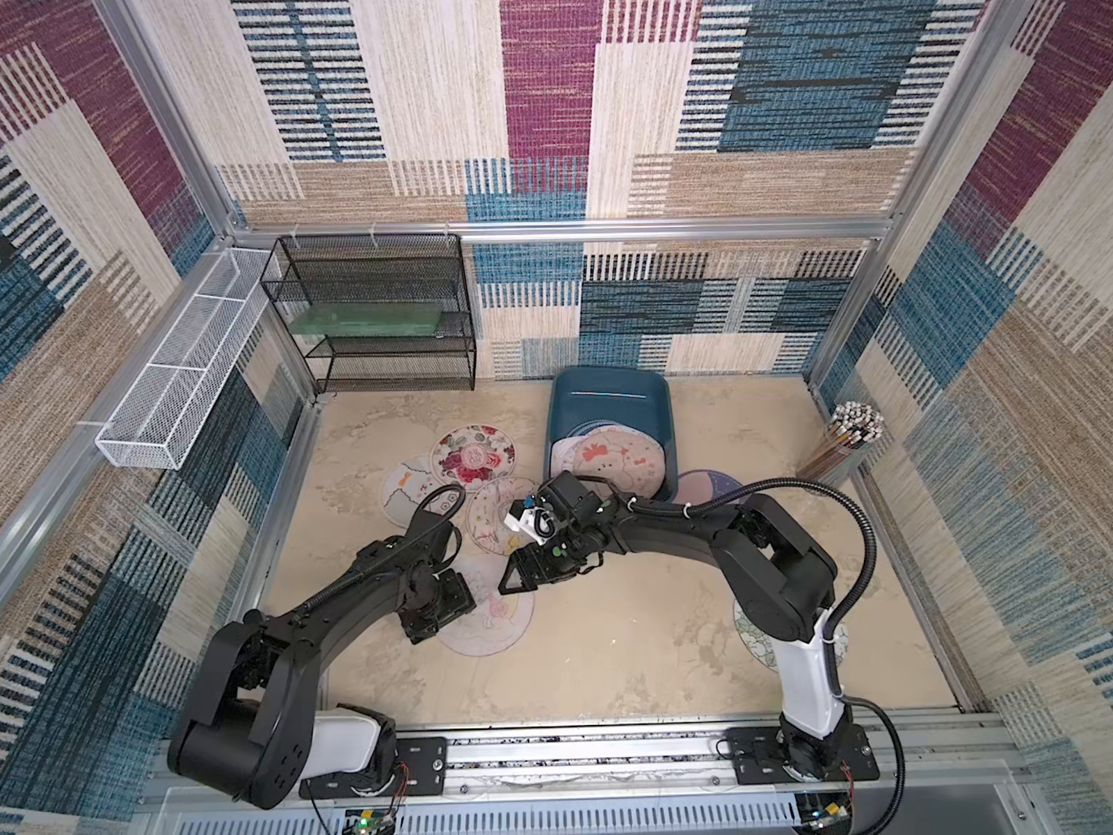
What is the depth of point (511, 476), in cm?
107.1
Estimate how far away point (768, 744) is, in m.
0.758
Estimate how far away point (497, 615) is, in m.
0.882
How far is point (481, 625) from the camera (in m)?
0.881
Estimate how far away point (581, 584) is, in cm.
92.5
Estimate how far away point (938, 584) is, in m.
0.896
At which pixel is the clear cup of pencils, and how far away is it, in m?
(855, 426), 0.901 m
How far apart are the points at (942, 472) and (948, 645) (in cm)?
29.0
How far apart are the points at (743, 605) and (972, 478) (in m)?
0.547
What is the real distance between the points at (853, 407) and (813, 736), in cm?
55.1
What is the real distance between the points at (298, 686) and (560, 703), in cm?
48.4
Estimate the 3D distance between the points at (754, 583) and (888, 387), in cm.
72.1
